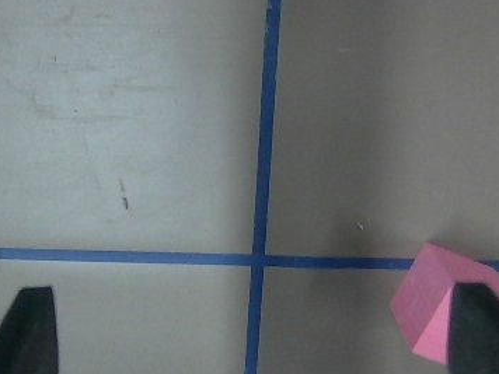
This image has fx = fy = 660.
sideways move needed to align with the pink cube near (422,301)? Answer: Around 13.8 cm right.
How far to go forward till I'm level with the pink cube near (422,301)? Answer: It's 29.0 cm.
